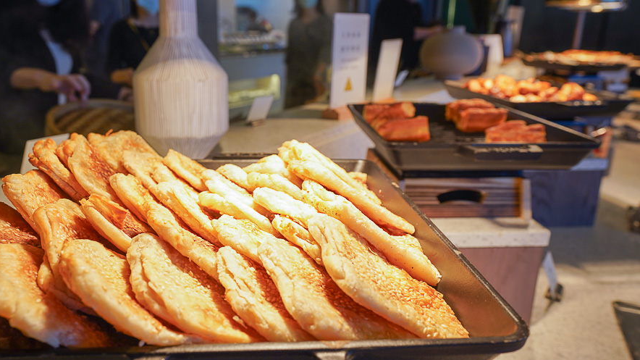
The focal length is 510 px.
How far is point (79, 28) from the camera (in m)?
1.364
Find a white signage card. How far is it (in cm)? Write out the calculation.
Location: (349, 59)
Opposite edges: (344, 105), (352, 14)
Apparent span = √((352 - 344)² + (105 - 14)²) = 91 px
Physical span ≈ 21.1 cm
Distance = focal length · physical span / apparent span = 510 · 21.1 / 91 = 118.3 cm
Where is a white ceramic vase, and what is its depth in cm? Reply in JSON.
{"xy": [180, 75], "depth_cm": 75.4}
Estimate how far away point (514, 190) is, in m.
0.814
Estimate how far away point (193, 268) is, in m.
0.471
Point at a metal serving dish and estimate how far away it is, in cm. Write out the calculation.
Location: (477, 148)
Opposite edges: (362, 129), (596, 146)
Apparent span = √((596 - 362)² + (146 - 129)²) = 235 px
Physical span ≈ 34.7 cm
Distance = focal length · physical span / apparent span = 510 · 34.7 / 235 = 75.3 cm
